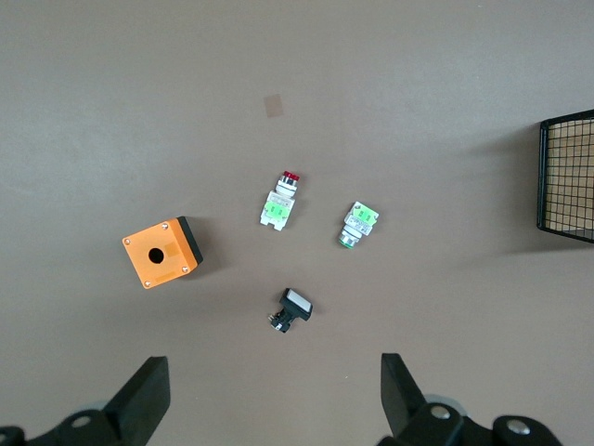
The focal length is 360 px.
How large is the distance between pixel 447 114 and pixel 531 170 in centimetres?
14.8

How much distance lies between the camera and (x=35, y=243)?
553 millimetres

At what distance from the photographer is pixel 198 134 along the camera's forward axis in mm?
519

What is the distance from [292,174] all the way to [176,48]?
0.24 m

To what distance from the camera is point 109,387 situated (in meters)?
0.59

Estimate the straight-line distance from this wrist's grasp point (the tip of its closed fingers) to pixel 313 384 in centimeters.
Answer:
46.1

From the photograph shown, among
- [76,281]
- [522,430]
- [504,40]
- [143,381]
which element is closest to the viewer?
[522,430]

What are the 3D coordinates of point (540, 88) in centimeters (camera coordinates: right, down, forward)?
(33.7, -19.3, 49.9)

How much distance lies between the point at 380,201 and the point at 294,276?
17.2 cm

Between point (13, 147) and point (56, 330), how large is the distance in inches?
11.45

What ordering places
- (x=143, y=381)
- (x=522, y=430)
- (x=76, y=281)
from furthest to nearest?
(x=76, y=281) → (x=143, y=381) → (x=522, y=430)

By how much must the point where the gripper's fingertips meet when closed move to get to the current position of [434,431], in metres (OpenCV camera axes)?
(0.047, -0.007, -0.068)

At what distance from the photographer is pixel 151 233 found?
48.2cm

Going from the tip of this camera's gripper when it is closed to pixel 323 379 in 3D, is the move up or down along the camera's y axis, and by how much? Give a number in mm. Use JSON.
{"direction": "down", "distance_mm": 184}

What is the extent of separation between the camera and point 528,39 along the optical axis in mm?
489

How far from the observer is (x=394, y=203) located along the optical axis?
53.0 cm

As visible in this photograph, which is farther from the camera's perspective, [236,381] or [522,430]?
[236,381]

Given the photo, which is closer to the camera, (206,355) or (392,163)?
(392,163)

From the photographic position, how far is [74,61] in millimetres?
507

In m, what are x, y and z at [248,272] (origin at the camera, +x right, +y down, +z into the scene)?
(-0.079, 0.070, 0.553)

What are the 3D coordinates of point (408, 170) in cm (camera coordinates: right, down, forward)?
(15.8, -8.2, 52.1)

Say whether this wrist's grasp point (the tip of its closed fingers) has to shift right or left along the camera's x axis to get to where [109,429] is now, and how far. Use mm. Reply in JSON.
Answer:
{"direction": "left", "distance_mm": 43}

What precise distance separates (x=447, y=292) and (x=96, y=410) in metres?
0.53

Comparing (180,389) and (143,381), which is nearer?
(143,381)

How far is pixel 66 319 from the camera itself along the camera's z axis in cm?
57.3

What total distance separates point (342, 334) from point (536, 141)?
1.324ft

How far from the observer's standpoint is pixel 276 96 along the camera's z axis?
50.8cm
